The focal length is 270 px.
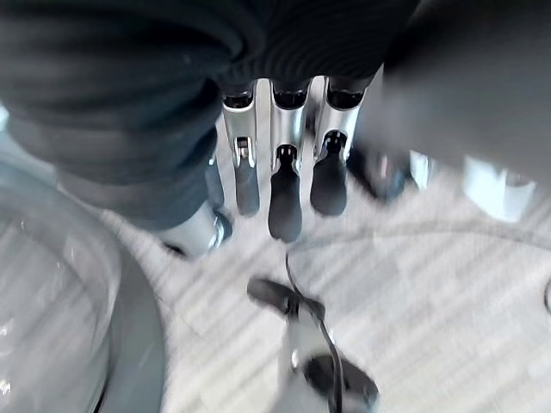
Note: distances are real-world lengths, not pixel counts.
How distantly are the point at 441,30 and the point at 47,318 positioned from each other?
833 millimetres

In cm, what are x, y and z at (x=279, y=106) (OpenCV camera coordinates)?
(0.8, -5.5, 13.1)

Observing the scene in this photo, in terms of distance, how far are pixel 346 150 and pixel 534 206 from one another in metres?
0.69

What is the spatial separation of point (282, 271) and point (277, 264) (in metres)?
0.02

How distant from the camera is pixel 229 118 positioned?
13.0 centimetres

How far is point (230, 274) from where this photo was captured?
629 mm

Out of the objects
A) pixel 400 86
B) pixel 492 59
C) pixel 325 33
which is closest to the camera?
pixel 325 33

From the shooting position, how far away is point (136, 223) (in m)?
0.07

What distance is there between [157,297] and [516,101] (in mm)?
675

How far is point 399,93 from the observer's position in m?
0.12

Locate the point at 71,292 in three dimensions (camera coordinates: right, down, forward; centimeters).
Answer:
(-43.4, 16.8, 61.9)

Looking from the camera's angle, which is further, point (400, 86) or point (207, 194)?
point (400, 86)

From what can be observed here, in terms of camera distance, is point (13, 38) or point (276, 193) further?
point (276, 193)

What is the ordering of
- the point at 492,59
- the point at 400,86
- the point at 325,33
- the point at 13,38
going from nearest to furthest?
1. the point at 13,38
2. the point at 325,33
3. the point at 492,59
4. the point at 400,86

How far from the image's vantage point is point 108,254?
0.60 meters

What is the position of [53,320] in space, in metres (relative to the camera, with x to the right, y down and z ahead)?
(-0.485, 0.236, 0.632)

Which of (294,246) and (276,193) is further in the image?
(294,246)

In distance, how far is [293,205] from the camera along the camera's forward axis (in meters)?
0.14

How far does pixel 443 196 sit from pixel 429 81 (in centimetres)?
57.7

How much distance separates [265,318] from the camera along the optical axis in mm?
655

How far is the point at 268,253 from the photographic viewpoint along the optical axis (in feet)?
2.03

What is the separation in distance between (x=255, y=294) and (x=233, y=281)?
5.8 centimetres

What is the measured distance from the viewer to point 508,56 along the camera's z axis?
0.08 meters
